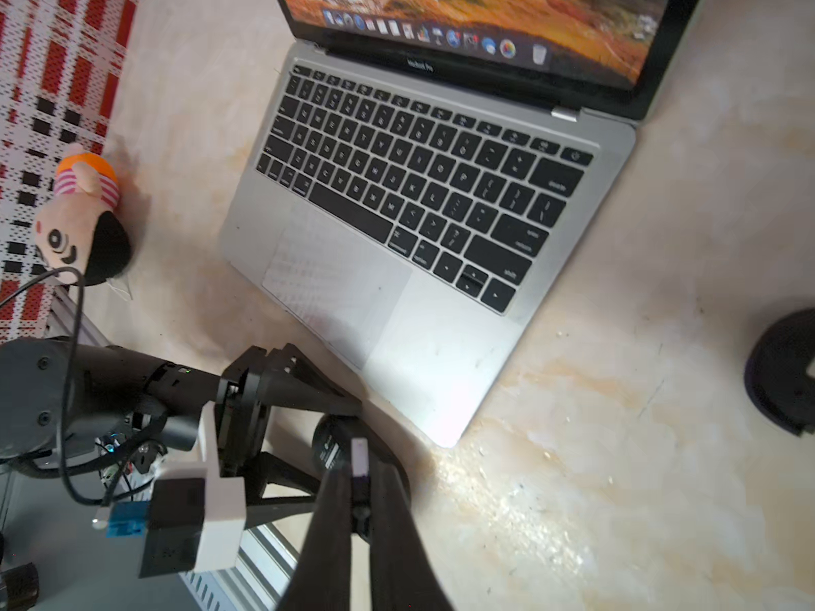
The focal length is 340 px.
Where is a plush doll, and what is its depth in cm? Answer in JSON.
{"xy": [80, 236], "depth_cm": 42.5}
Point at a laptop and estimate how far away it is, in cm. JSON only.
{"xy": [447, 138], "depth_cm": 24.8}
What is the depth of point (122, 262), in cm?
47.9
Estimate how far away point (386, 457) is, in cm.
24.4
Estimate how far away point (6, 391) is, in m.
0.186
